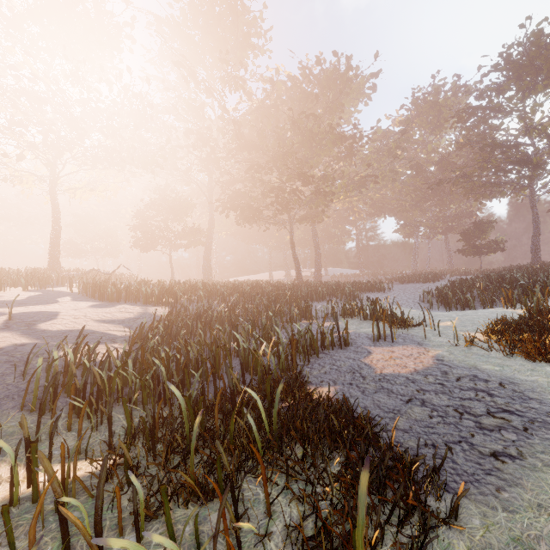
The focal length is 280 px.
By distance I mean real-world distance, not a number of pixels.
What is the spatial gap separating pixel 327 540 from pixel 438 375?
4.76 m

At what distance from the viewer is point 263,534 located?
106 inches

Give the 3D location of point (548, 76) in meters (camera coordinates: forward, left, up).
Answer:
(29.03, -28.90, 21.00)

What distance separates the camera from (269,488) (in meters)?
3.37

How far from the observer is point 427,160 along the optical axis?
176 feet

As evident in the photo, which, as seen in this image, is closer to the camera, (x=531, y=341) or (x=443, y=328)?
(x=531, y=341)

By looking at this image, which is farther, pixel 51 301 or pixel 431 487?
pixel 51 301

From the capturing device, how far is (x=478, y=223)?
40781mm

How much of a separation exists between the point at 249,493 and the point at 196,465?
106 centimetres

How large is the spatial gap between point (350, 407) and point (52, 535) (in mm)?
4126

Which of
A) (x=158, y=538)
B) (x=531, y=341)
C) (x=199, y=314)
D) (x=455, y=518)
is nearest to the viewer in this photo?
(x=158, y=538)

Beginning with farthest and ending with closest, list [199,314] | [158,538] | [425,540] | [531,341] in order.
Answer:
1. [199,314]
2. [531,341]
3. [425,540]
4. [158,538]

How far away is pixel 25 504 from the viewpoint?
3.44m

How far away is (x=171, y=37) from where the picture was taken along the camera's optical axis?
120 feet

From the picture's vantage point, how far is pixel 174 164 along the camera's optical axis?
1423 inches

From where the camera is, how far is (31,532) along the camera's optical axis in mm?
2252

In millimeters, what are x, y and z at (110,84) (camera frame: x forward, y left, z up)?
(24438, 14624, 16915)

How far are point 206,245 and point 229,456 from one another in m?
39.6

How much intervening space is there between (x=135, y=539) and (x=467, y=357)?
7.67m

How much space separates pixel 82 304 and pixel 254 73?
42.3 meters

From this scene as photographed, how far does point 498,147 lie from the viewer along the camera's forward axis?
28578 mm

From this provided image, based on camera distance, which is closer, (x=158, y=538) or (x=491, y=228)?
(x=158, y=538)

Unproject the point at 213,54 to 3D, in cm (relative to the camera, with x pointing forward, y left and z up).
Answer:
(3775, 843, 3026)
